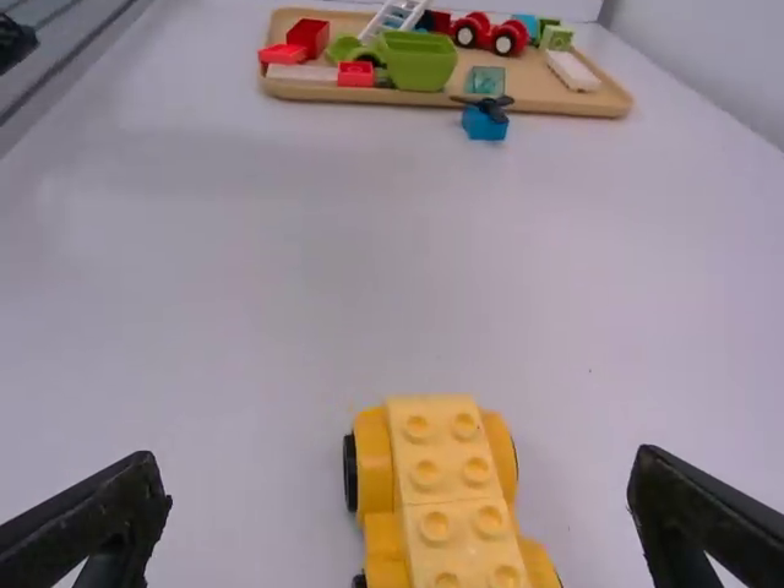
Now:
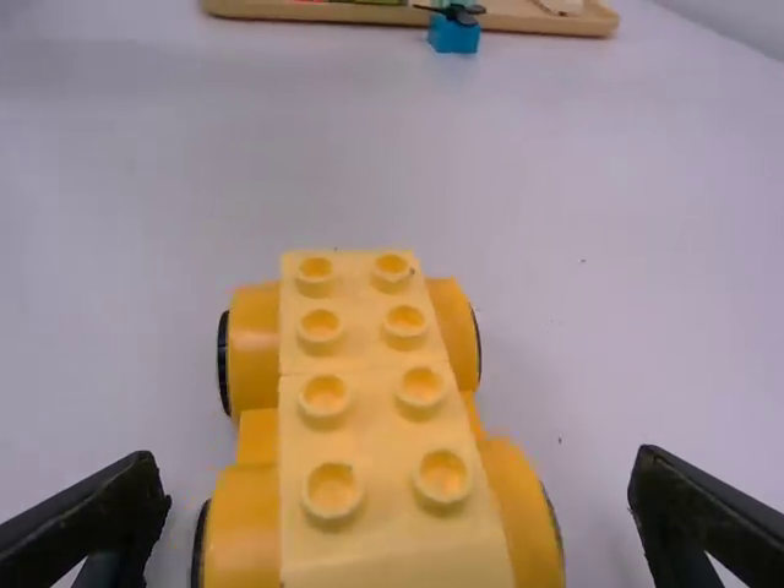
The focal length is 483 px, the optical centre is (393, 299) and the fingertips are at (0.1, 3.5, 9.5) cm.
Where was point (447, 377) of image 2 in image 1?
[504, 510]
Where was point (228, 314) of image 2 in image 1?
[353, 438]
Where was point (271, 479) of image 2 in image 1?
[401, 572]
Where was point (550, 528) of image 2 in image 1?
out of view
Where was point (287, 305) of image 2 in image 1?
[400, 451]
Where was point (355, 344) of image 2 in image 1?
[448, 485]
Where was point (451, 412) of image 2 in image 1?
[508, 537]
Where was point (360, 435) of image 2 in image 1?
[457, 552]
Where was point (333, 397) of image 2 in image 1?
[440, 526]
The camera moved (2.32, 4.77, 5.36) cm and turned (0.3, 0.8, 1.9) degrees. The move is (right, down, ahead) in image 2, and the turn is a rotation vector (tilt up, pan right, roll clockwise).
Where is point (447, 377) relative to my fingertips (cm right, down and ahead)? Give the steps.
Same point in image 1: (504, 510)
Lens distortion: small
With the camera's turn undone = (504, 510) rotated by (-0.3, -0.8, -1.9) degrees = (504, 509)
Shift in y = 509 - 377 = 132 px
Pixels from centre = 509 - 299 = 210 px
Depth = (focal length × move down - pixels from centre × move ahead) / shift = (483 × 4.77 - 210 × 5.36) / 132 = (2303.91 - 1125.6) / 132 = 1178.31 / 132 = 8.9 cm
Right of the camera = (x - centre x) × depth / focal length = (447 - 393) × 8.9 / 483 = 1.0 cm
Down from the camera = (y - centre y) × depth / focal length = (377 - 299) × 8.9 / 483 = 1.4 cm
Offset = (right, down, depth) - fingertips = (1.0, 1.4, 8.9) - (0.1, 3.5, 9.5) = (0.9, -2.1, -0.6) cm
Between the fingers? no
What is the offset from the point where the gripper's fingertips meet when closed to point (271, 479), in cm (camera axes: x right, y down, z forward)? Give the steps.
Same point in image 1: (401, 572)
Lens distortion: small
With the camera's turn undone = (401, 572) rotated by (-0.3, -0.8, -1.9) degrees = (403, 575)
Shift in x = 403 - 271 = 132 px
Pixels from centre = 403 - 393 = 10 px
Depth = (focal length × move right - pixels from centre × move ahead) / shift = (483 × 2.32 - 10 × 5.36) / 132 = (1120.56 - 53.6) / 132 = 1066.96 / 132 = 8.1 cm
Right of the camera = (x - centre x) × depth / focal length = (271 - 393) × 8.1 / 483 = -2.0 cm
Down from the camera = (y - centre y) × depth / focal length = (479 - 299) × 8.1 / 483 = 3.0 cm
Offset = (right, down, depth) - fingertips = (-2.0, 3.0, 8.1) - (0.1, 3.5, 9.5) = (-2.1, -0.5, -1.4) cm
Between the fingers? maybe
